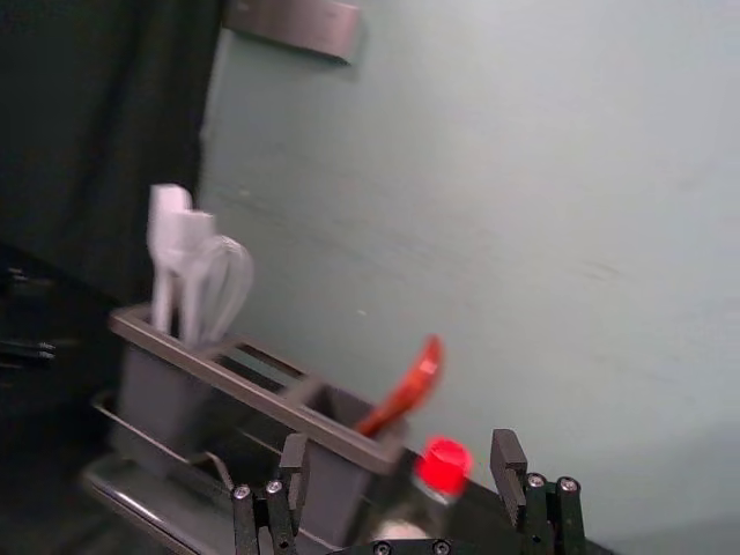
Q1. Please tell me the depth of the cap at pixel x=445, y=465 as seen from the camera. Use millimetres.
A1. Around 286 mm.

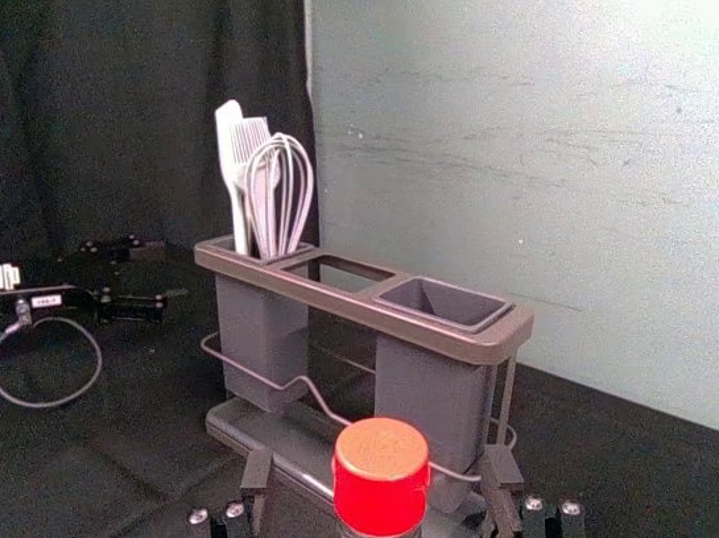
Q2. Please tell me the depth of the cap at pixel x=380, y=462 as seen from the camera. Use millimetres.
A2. Around 150 mm.

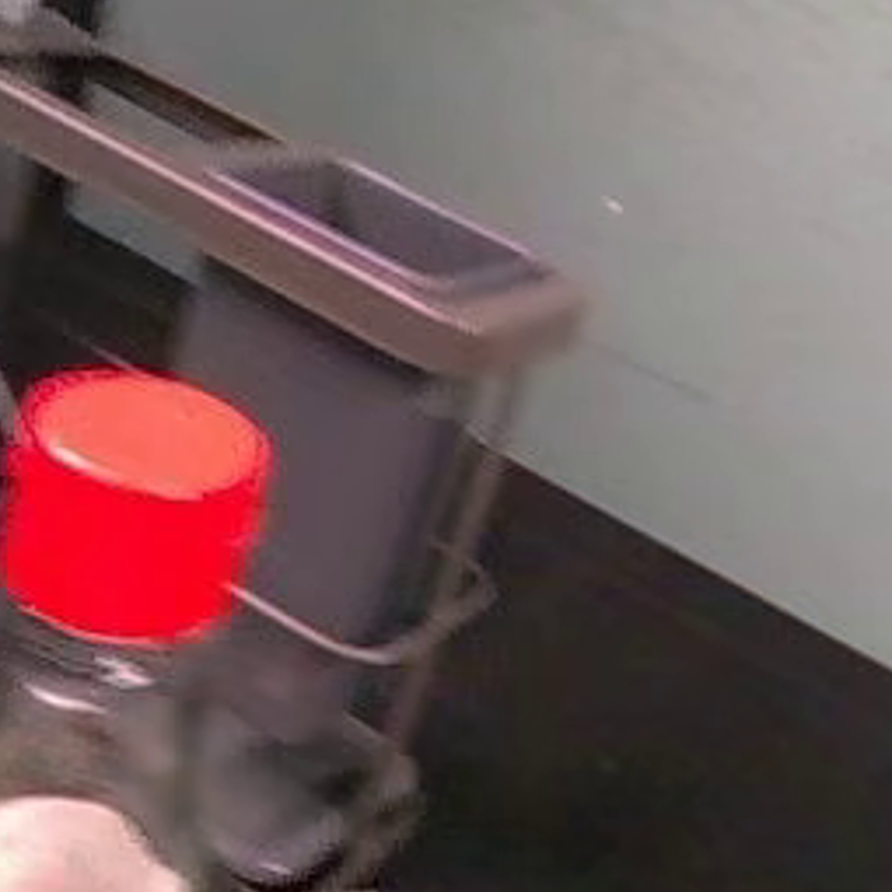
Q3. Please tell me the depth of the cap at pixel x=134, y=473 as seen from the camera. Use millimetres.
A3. Around 156 mm.

